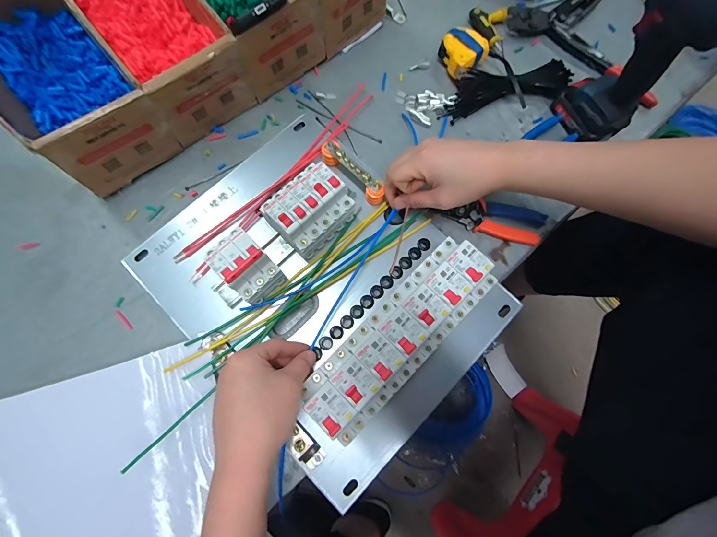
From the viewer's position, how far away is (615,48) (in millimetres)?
591

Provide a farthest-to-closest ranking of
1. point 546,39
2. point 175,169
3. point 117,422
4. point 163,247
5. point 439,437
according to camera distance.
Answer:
point 439,437 → point 117,422 → point 546,39 → point 175,169 → point 163,247

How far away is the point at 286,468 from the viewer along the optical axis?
39.4 cm

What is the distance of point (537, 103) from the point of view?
1.752 ft

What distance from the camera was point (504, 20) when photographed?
1.918 ft

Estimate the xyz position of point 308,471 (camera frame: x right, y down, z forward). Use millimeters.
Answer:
(-55, 224, 380)

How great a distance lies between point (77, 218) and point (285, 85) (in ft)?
1.15

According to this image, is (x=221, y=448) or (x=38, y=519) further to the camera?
(x=38, y=519)

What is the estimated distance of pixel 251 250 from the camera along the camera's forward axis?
0.38 metres

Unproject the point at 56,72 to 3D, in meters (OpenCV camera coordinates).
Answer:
(-0.437, -0.284, 0.498)

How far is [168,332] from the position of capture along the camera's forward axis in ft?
1.38

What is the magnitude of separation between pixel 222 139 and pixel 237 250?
22.3 cm

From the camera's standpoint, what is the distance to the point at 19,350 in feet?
1.38

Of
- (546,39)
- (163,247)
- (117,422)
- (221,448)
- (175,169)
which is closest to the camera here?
(221,448)

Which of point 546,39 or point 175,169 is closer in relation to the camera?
point 175,169

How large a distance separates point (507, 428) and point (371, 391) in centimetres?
65.3

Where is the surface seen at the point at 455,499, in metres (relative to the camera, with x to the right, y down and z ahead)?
(0.218, 0.521, 0.775)

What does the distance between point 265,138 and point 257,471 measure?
43.1 centimetres

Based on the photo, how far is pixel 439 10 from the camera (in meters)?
0.59

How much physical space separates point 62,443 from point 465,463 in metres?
0.78

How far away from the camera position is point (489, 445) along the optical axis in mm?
811

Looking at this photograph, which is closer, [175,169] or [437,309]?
[437,309]

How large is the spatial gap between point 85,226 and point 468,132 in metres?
0.56
